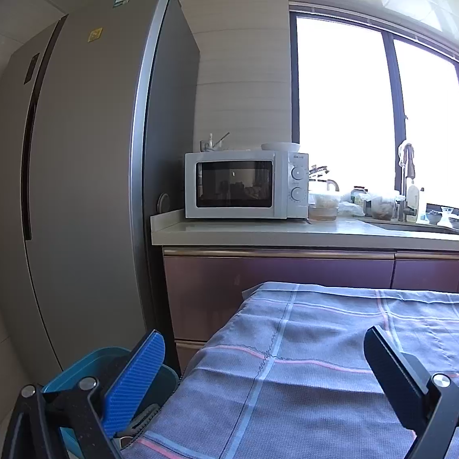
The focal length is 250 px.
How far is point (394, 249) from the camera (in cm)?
71.5
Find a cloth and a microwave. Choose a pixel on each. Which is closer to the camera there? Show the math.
Cloth: pixel (280, 425), depth ~ 18.7 cm
Microwave: pixel (226, 184), depth ~ 85.5 cm
Comparison: 18.7 < 85.5
Closer to the camera: cloth
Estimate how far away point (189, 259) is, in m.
0.705
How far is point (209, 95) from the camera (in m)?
1.059
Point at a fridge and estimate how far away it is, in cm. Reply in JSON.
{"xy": [92, 120], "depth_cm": 49.7}
